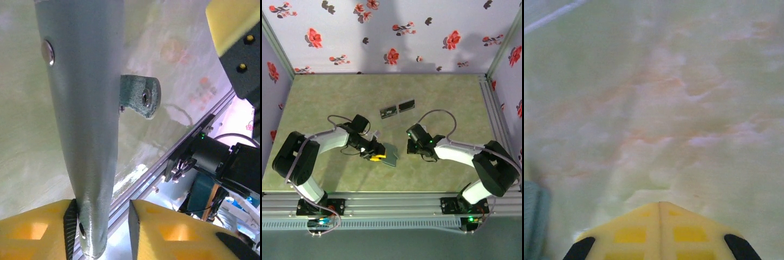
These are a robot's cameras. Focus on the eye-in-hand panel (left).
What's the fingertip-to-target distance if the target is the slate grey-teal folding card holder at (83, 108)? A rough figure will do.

around 0.04 m

